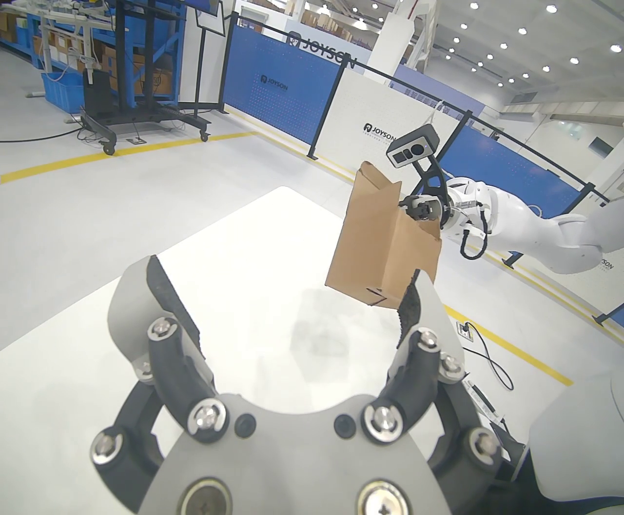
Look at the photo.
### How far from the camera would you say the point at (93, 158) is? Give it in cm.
155.9

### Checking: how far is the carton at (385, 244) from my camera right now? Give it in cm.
21.3

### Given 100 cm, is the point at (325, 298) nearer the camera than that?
yep

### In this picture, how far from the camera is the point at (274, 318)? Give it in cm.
40.8

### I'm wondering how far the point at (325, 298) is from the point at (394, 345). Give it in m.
0.168

